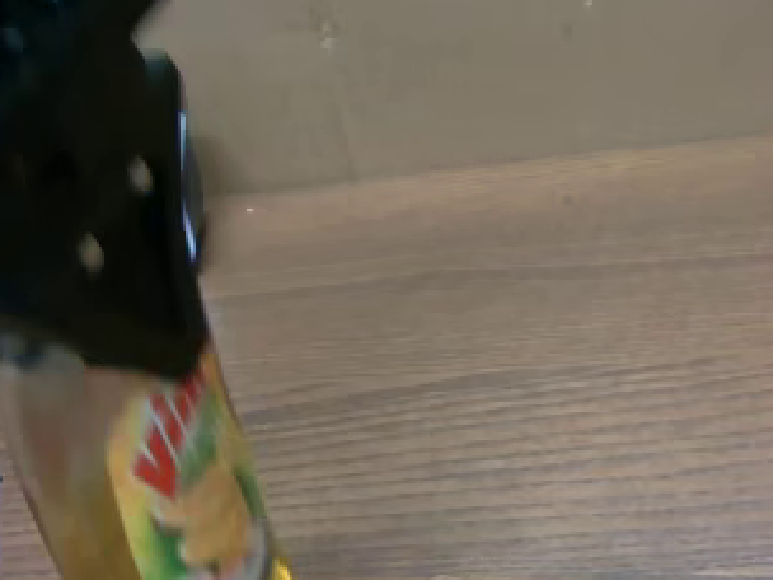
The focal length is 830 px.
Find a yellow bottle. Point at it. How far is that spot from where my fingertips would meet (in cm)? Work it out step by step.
Where the fingertips would meet: at (420, 500), depth ≈ 9.5 cm
Yellow bottle: at (128, 446), depth ≈ 19.7 cm
Forward = object depth - fingertip depth = 19.7 - 9.5 = 10.2 cm
Right of the fingertips ≈ -7.0 cm
Down from the fingertips ≈ 2.5 cm
Total distance = √(forward² + right² + down²) = √(10.2² + (-7.0)² + 2.5²) = 12.6 cm
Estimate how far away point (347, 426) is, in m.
0.394
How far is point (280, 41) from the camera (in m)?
0.620
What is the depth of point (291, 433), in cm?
39.6
